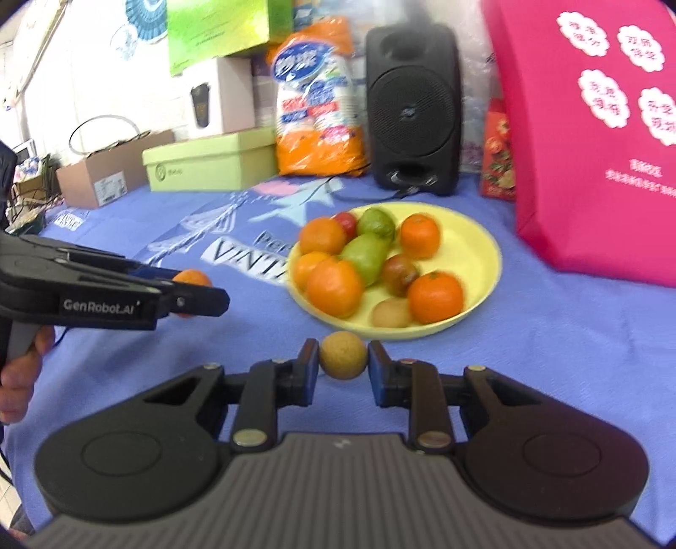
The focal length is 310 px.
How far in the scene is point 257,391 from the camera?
0.247 feet

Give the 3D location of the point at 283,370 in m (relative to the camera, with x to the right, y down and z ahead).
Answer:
(-0.018, 0.032, 0.096)

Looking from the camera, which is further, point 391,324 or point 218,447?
point 391,324

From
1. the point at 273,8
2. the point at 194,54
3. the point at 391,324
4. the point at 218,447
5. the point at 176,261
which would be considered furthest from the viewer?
the point at 194,54

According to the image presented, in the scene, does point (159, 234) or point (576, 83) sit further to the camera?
point (159, 234)

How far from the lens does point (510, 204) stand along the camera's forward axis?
0.35 meters

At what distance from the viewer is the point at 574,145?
216 millimetres

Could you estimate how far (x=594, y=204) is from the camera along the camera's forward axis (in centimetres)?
21.5

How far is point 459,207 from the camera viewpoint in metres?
0.35

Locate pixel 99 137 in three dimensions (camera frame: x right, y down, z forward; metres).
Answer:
(-0.869, -0.483, 0.805)

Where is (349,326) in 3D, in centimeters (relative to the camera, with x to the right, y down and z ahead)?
(0.6, 3.7, 20.8)

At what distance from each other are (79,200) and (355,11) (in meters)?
0.74

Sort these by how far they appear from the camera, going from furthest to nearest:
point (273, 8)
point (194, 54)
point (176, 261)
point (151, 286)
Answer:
1. point (194, 54)
2. point (273, 8)
3. point (176, 261)
4. point (151, 286)

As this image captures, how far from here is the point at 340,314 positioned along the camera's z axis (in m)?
0.22

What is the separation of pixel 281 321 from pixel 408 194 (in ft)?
0.80

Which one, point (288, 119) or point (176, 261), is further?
point (288, 119)

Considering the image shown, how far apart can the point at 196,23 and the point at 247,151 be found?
314 millimetres

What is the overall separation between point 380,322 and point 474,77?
42.1 cm

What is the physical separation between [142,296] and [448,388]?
122 mm

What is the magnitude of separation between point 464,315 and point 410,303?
0.04 meters

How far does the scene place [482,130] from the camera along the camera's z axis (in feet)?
1.42

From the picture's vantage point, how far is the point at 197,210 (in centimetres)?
41.1

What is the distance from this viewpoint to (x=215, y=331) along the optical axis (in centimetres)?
22.6
